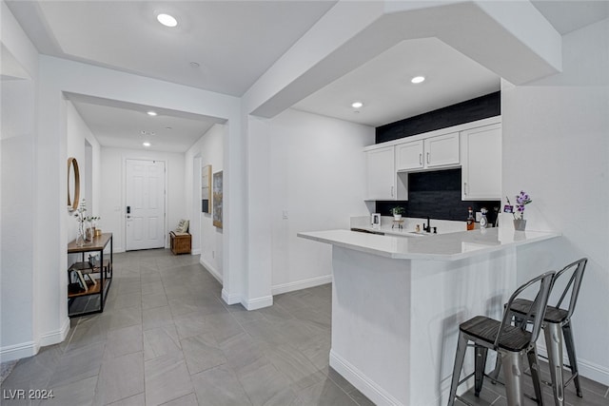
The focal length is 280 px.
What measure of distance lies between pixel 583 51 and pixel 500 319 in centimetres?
211

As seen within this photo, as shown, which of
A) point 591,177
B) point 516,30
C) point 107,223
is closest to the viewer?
point 516,30

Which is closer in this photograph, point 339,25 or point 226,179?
point 339,25

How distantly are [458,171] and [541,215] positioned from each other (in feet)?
5.22

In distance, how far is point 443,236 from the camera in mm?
1956

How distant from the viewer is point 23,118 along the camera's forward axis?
229 cm

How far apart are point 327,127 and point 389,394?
3549 mm

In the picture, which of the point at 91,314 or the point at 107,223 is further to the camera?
the point at 107,223

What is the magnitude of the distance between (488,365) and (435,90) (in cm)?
283

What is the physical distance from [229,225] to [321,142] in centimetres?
190

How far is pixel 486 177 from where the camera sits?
125 inches

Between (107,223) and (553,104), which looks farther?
(107,223)

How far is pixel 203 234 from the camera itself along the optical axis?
5574 mm

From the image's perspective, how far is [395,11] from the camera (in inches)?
57.2

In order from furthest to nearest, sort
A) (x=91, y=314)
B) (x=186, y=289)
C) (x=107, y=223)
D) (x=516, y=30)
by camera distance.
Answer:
(x=107, y=223) > (x=186, y=289) > (x=91, y=314) > (x=516, y=30)

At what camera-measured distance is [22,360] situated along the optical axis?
224 cm

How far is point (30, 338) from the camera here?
231 cm

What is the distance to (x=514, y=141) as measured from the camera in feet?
7.99

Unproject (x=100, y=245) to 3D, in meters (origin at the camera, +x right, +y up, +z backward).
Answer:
(-2.48, -0.52, -3.36)

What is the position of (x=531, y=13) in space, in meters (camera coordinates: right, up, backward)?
(1.47, 1.23, -1.80)

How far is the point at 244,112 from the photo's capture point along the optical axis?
134 inches

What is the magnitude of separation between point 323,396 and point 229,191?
238cm

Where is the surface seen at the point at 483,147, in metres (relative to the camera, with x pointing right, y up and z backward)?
(2.08, 0.64, -3.21)
